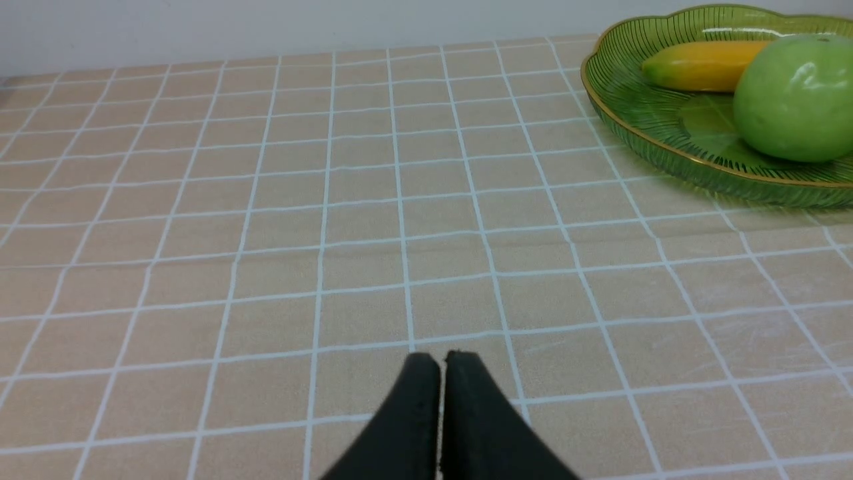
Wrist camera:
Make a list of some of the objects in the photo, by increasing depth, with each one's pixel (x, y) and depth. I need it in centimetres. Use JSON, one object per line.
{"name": "green round fruit", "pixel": [794, 102], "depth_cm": 34.4}
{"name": "green plate", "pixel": [693, 139], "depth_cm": 41.2}
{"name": "yellow banana", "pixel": [698, 66], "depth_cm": 43.7}

